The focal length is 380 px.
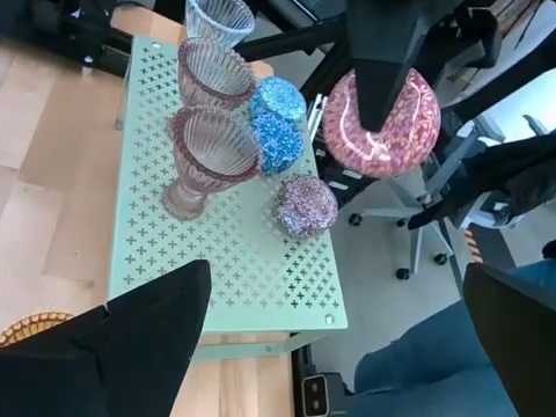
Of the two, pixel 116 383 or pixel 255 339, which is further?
pixel 255 339

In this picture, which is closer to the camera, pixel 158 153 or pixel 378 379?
pixel 158 153

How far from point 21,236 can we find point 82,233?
0.179ft

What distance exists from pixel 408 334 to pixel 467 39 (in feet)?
3.271

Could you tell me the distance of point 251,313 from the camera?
0.321m

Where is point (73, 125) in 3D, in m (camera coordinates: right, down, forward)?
(-0.253, -0.103, 0.480)

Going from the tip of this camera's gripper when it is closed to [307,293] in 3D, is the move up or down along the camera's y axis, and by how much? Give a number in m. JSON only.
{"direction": "down", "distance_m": 0.062}

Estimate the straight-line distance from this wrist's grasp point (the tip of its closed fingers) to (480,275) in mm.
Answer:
39

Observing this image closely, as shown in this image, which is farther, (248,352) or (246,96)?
(248,352)

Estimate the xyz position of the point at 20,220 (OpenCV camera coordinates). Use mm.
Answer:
(-263, 13, 397)

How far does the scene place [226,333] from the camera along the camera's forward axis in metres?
0.307

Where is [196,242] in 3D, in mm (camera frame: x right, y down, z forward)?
(-70, 30, 329)

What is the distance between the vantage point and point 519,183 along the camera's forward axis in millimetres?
1250

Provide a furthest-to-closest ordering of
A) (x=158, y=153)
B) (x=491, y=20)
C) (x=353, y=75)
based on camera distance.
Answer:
(x=158, y=153)
(x=491, y=20)
(x=353, y=75)

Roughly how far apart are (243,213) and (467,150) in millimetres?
1399

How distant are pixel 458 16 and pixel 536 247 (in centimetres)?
321.6

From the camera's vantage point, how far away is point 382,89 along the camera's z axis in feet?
0.610

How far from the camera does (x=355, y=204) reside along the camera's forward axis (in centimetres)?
196.9

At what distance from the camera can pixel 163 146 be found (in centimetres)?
36.1

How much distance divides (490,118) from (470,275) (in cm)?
158.6

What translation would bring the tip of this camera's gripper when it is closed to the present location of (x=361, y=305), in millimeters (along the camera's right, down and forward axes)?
(363, 416, 1554)

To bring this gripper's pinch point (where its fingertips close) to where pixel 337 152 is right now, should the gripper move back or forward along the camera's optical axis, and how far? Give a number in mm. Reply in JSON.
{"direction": "forward", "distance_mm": 101}

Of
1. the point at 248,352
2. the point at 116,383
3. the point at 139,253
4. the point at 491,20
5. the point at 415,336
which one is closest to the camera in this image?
the point at 116,383

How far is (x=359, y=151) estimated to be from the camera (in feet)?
0.663

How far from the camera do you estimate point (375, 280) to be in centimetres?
177.8

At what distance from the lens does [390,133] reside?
0.193 meters

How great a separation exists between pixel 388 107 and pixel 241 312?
20.8 centimetres
